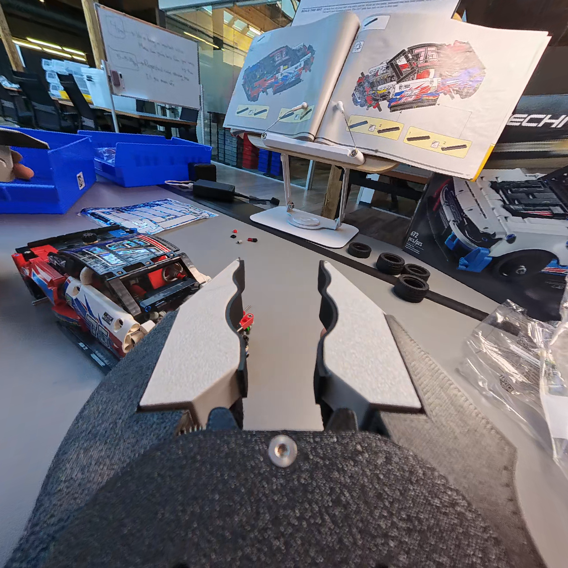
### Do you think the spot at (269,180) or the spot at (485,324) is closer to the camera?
spot at (485,324)

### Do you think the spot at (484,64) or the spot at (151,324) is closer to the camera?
spot at (151,324)

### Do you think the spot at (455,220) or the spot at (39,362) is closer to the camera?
spot at (39,362)

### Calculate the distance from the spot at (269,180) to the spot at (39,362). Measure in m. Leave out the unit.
4.663

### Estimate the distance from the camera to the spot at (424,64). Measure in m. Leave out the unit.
0.349

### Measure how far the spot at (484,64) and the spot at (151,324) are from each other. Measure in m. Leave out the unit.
0.526

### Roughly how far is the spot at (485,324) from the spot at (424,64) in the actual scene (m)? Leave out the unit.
0.376

